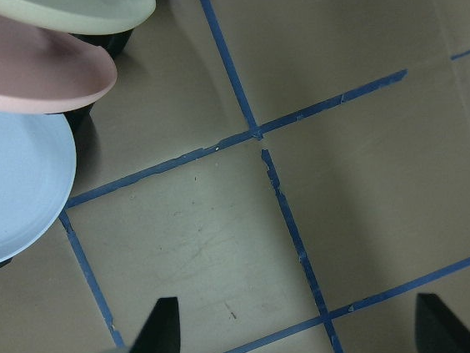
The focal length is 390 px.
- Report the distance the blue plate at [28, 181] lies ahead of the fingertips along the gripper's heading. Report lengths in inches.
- Approximately 10.5in.
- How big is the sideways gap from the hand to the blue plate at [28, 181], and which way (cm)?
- 27.1cm left to line up with the blue plate at [28, 181].
